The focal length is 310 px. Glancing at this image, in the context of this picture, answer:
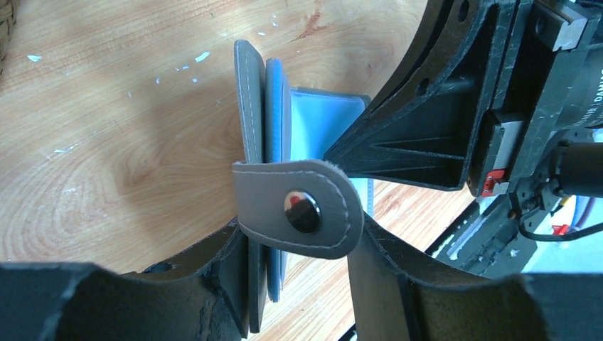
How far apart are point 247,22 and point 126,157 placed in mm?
98

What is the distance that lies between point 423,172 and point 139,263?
6.31 inches

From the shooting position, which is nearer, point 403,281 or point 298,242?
point 403,281

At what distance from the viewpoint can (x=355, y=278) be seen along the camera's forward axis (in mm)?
114

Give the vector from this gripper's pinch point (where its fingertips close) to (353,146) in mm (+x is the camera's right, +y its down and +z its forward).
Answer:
(27, -32, 22)

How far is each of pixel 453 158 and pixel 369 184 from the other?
0.225ft

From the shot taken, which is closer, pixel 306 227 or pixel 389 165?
pixel 306 227

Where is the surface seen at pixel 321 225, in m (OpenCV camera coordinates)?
(0.004, 0.014, 0.084)

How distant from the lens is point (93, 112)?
14.1cm

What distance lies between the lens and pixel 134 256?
155mm

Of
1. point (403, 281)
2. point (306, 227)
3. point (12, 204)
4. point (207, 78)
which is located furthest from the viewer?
point (207, 78)

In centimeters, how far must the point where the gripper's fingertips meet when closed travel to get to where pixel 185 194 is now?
6.6

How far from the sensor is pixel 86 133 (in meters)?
0.140

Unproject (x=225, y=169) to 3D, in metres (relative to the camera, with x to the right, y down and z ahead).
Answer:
(-0.046, -0.002, 0.175)

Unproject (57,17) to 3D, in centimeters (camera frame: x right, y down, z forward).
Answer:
(-10.8, -6.8, 13.2)

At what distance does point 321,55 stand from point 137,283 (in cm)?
18.7

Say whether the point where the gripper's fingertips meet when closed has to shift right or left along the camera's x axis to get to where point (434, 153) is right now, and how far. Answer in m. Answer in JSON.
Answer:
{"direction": "right", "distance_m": 0.068}

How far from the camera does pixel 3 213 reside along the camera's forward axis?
0.421 feet

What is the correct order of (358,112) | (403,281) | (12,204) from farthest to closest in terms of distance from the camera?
(358,112), (12,204), (403,281)

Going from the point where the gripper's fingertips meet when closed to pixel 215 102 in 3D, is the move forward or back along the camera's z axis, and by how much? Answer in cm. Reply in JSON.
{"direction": "forward", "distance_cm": 1.9}

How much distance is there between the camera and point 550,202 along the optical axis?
359mm

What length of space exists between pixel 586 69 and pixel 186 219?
191 mm

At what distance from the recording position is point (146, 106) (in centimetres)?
15.2

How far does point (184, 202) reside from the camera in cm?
16.5

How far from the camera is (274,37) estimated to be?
18.3cm

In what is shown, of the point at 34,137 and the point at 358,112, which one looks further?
the point at 358,112

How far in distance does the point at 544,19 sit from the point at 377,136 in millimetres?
83
